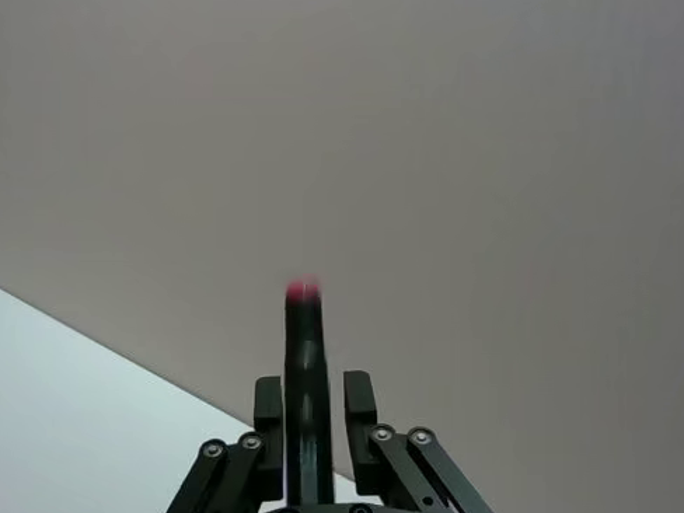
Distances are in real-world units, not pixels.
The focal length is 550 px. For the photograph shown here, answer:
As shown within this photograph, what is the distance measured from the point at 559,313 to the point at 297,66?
9.97 inches

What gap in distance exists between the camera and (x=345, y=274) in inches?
16.64

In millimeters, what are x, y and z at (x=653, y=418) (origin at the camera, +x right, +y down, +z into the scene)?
(184, 96, 345)

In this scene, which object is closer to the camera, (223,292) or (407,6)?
(407,6)

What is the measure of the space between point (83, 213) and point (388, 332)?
1.114 feet

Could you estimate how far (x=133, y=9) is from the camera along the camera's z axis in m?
0.47

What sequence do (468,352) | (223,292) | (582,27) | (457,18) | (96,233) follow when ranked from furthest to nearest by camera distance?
(96,233), (223,292), (468,352), (457,18), (582,27)

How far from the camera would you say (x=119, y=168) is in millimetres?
511

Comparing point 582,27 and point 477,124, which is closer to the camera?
point 582,27

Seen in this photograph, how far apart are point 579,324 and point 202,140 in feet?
1.05

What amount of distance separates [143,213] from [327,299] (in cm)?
20.3

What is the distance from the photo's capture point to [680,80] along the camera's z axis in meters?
0.31

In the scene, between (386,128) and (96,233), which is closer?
(386,128)

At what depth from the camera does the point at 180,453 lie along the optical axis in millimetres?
428

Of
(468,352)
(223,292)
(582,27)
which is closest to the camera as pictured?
(582,27)

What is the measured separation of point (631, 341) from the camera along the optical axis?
1.128 ft

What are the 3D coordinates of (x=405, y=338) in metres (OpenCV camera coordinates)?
(0.046, 0.059, 0.409)

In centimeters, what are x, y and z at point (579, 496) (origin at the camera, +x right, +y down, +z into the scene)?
(15.1, 15.4, 37.2)

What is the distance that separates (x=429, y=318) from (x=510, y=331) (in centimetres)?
5.5

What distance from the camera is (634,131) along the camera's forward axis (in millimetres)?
325

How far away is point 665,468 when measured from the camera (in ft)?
1.14

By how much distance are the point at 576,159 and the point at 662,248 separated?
0.228 ft

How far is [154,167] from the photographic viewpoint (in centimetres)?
49.2
